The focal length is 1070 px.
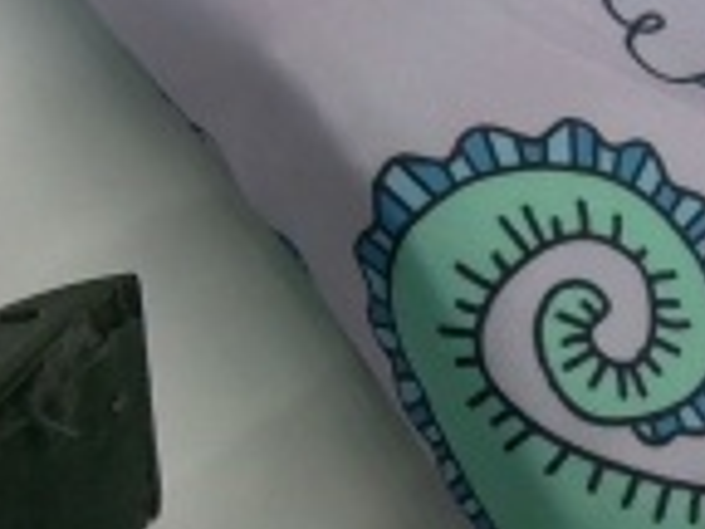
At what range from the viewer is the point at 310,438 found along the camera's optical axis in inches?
4.84

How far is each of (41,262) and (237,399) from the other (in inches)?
1.05

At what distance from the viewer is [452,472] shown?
10.3 centimetres

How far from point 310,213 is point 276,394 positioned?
2.7 centimetres

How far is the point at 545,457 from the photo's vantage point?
94 millimetres

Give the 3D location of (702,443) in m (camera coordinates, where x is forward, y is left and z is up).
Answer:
(0.093, -0.032, -0.016)

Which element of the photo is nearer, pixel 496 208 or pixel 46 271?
pixel 496 208

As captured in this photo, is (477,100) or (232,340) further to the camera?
(232,340)

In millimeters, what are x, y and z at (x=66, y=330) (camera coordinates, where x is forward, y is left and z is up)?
(85, 21, -5)

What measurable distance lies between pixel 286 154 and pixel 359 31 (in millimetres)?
14

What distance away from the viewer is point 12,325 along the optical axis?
8.7cm

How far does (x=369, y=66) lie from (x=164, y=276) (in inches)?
1.55

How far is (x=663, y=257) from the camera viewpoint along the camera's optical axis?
9.8cm

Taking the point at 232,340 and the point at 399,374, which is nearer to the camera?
the point at 399,374

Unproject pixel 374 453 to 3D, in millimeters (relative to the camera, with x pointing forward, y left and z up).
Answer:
(123, -3, -22)

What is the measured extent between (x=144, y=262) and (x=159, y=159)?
0.044ft

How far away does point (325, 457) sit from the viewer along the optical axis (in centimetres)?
12.2

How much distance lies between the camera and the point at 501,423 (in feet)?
0.312

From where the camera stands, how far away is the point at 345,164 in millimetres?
101

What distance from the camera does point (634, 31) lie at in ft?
0.359

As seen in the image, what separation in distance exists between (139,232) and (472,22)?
1.87 inches
